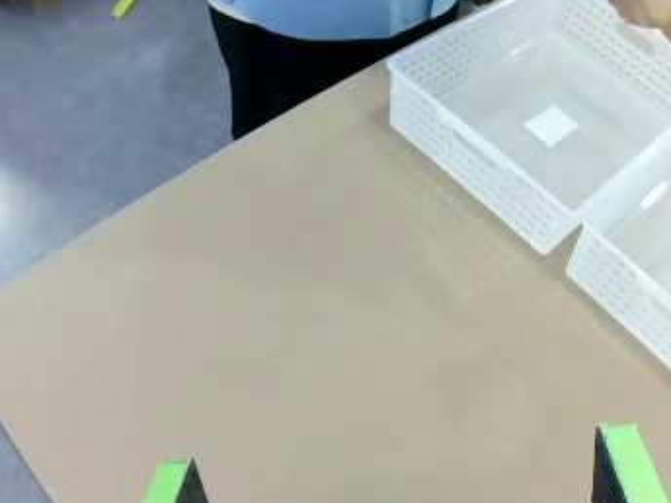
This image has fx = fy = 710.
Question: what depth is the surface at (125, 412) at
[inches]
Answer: about 19.0 in

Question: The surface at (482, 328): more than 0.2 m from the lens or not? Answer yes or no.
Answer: yes

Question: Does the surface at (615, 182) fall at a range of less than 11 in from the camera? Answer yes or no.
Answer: no

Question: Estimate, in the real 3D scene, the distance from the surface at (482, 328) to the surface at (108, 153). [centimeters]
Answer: about 145.8 cm

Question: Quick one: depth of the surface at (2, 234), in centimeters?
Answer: about 162.0 cm

